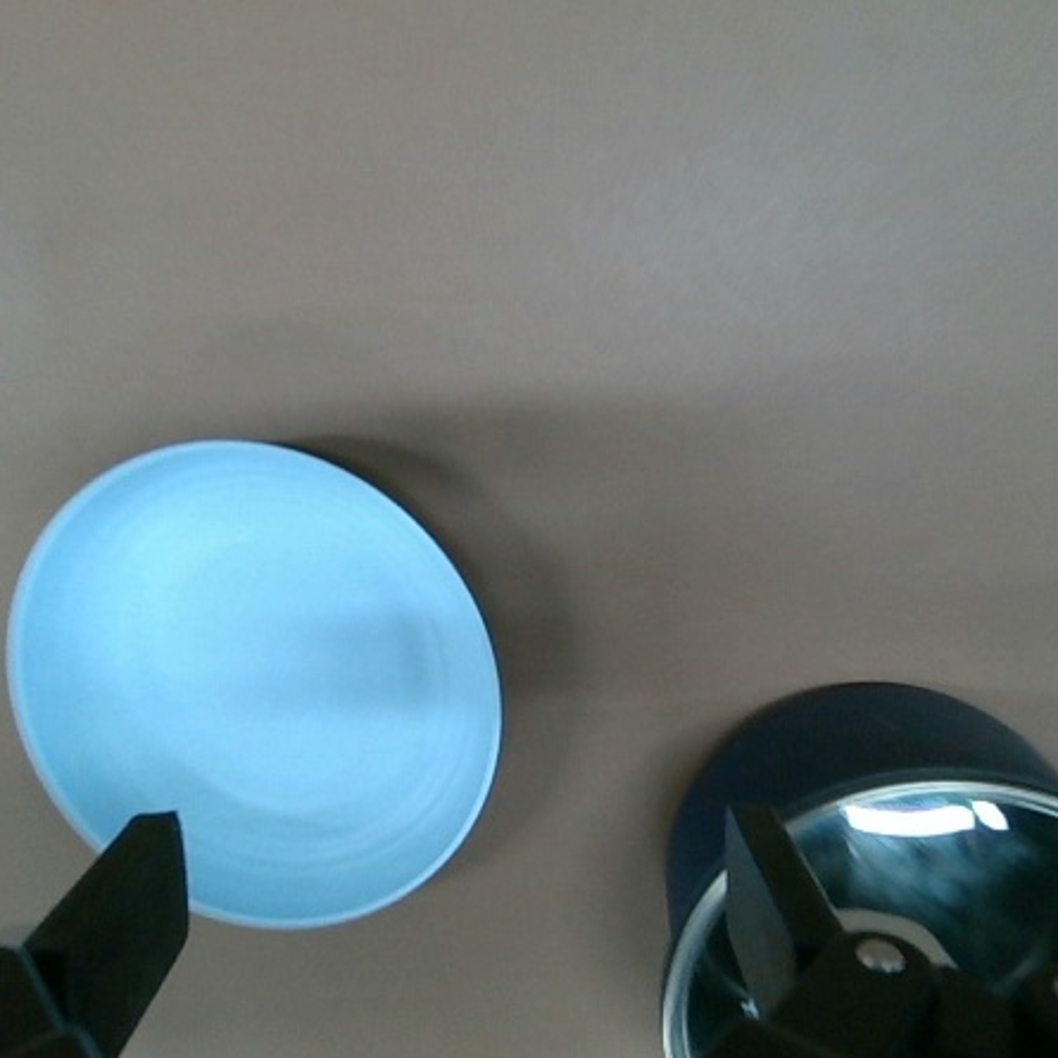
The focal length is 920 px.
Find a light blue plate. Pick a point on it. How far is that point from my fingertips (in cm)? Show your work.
Where the fingertips would meet: at (456, 826), depth ≈ 16.4 cm
Light blue plate: at (250, 652), depth ≈ 37.1 cm
Forward = object depth − fingertip depth = 37.1 − 16.4 = 20.7 cm
Right of the fingertips ≈ -9.7 cm
Down from the fingertips ≈ 0.5 cm
Distance = √(forward² + right² + down²) = √(20.7² + (-9.7)² + 0.5²) = 22.9 cm
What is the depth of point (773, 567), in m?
0.34
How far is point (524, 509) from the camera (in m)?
0.35
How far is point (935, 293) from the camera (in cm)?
32.0
